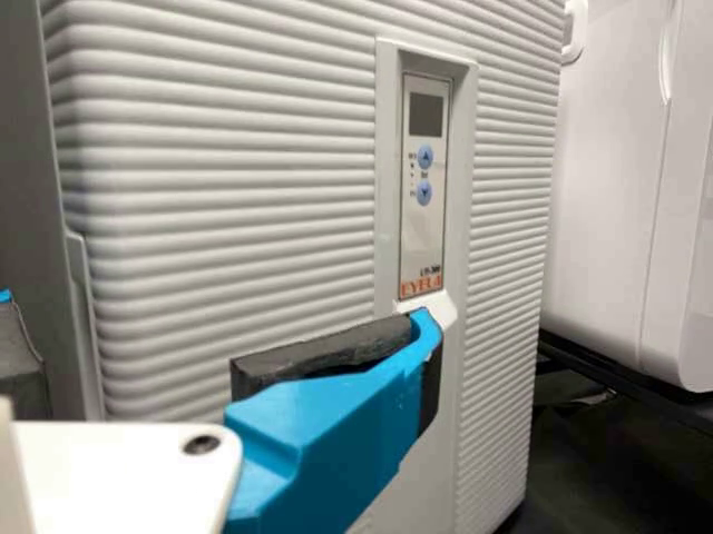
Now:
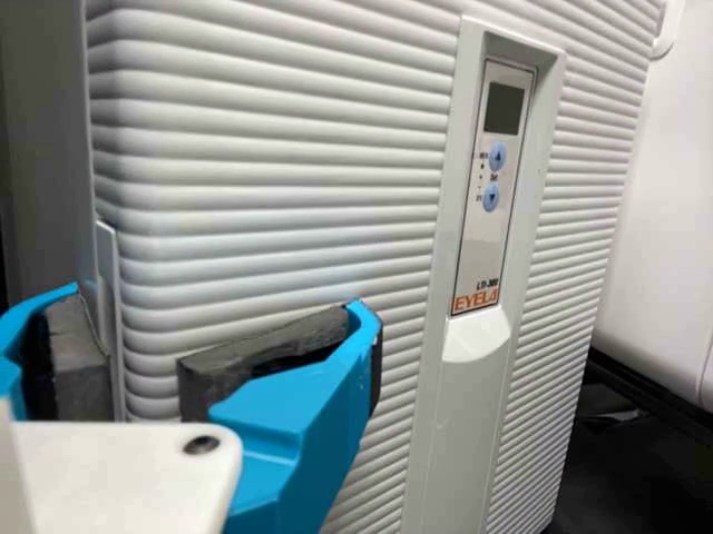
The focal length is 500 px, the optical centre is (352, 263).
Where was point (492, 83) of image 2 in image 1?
[412, 93]
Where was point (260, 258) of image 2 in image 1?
[216, 252]
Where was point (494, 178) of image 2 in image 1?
[424, 175]
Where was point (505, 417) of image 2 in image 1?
[462, 394]
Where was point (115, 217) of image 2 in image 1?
[83, 225]
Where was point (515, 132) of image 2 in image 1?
[439, 135]
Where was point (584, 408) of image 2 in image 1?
[555, 395]
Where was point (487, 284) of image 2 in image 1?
[430, 270]
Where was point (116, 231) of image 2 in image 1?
[84, 238]
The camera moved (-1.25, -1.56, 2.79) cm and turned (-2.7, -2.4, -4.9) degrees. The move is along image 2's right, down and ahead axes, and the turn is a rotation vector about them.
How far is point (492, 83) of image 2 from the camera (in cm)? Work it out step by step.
Same point in image 1: (412, 93)
Lens distortion: small
With the camera's turn undone = (412, 93) rotated by (2.7, 2.4, 4.9) degrees = (450, 72)
Shift in x = 450 − 492 = -42 px
Pixels from centre = 450 − 352 = 98 px
Depth = (focal length × move right − pixels from centre × move ahead) / shift = (500 × (-1.25) − 98 × 2.79) / (-42) = (-625 − 273.42) / (-42) = -898.42 / (-42) = 21.4 cm
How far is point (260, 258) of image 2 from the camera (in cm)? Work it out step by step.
Same point in image 1: (216, 252)
Lens distortion: small
With the camera's turn undone = (216, 252) rotated by (2.7, 2.4, 4.9) degrees = (240, 218)
Shift in y = 218 − 258 = -40 px
Pixels from centre = 218 − 263 = -45 px
Depth = (focal length × move down − pixels from centre × move ahead) / shift = (500 × (-1.56) − (-45) × 2.79) / (-40) = (-780 − (-125.55)) / (-40) = -654.45 / (-40) = 16.4 cm
